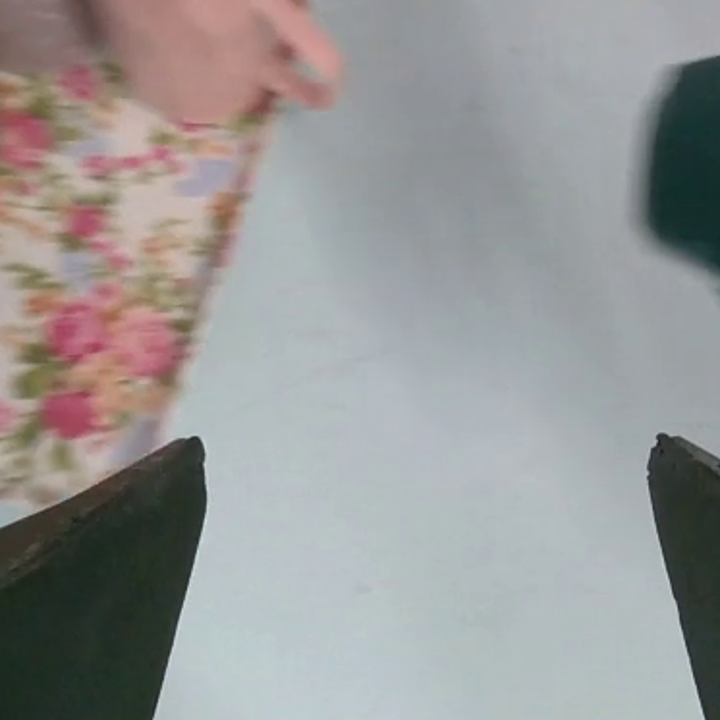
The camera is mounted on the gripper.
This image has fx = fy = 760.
<question>how far sideways is the pink mug located at (205,27) from the tool tip
1) 9.3 centimetres to the left 2) 9.3 centimetres to the right</question>
<answer>1) 9.3 centimetres to the left</answer>
<question>How far does the arm still need to advance before the fingertips are even with the pink mug located at (205,27)?
1) 22.4 centimetres 2) 43.2 centimetres</question>
<answer>1) 22.4 centimetres</answer>
<question>Which way should the end effector shift to line up with the floral tray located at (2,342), left or right?
1) left 2) right</question>
<answer>1) left</answer>
<question>Along the gripper's forward direction, how far do the fingertips have left to the floral tray?
1) 8.6 centimetres 2) 15.9 centimetres 3) 4.7 centimetres</question>
<answer>2) 15.9 centimetres</answer>
